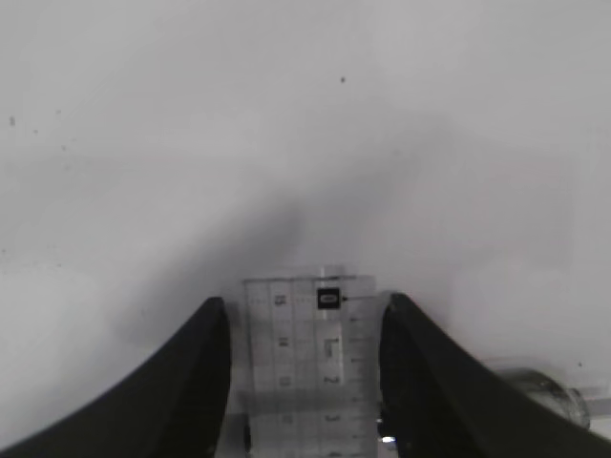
(1) How far across, left or right, is the ruler from the jaws? Answer in centimetres. Use a full sentence.
Solution: The side-to-side move that centers the gripper on the ruler is 0.2 cm to the right.
